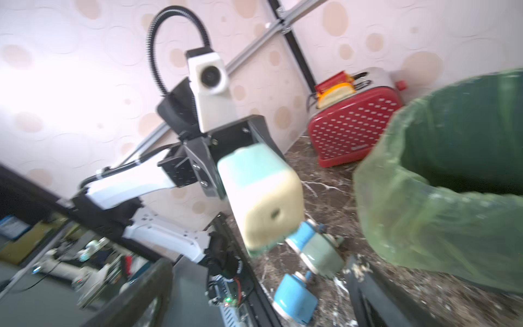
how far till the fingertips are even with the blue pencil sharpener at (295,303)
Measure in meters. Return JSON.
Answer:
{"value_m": 0.146}
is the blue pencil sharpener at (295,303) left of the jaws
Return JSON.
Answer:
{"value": false}
